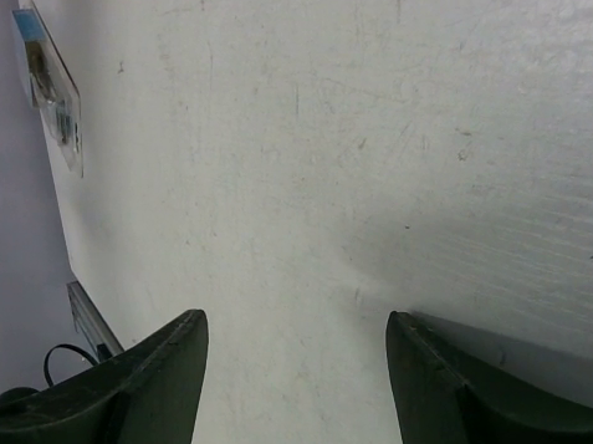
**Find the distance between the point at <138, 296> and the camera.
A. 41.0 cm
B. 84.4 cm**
A

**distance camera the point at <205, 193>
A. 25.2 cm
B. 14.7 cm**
A

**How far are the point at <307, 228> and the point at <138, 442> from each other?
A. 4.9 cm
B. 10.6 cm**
B

